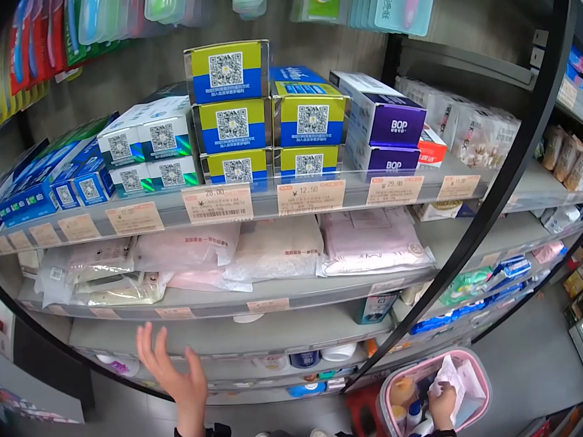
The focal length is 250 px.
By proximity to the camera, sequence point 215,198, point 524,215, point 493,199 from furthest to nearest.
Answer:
point 524,215 > point 493,199 > point 215,198

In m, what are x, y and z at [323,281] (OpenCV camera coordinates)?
(0.043, 0.087, 0.341)

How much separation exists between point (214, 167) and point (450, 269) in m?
0.325

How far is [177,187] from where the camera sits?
20.7cm

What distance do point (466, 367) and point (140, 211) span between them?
3.289ft

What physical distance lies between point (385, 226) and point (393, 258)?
68 millimetres

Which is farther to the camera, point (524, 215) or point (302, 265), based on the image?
point (524, 215)

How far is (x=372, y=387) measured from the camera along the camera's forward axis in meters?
1.026

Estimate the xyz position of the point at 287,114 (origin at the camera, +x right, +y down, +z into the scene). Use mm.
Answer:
(-5, -72, 164)

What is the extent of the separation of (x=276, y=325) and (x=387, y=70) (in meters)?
0.594

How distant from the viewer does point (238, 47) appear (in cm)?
12.8

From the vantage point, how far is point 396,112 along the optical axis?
17.7cm

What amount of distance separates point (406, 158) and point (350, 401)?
128.4 cm

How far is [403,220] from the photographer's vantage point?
411mm

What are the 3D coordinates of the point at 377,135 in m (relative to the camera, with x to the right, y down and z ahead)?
(0.070, -0.070, 0.193)

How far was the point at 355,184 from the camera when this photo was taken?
0.222 meters

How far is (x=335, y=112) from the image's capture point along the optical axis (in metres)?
0.166

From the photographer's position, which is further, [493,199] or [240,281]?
[240,281]

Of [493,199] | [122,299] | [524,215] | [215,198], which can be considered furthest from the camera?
[524,215]

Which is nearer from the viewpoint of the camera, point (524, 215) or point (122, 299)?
point (122, 299)

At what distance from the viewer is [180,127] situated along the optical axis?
172mm

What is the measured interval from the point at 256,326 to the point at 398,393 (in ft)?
1.599

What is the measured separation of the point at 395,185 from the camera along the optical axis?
0.208 m
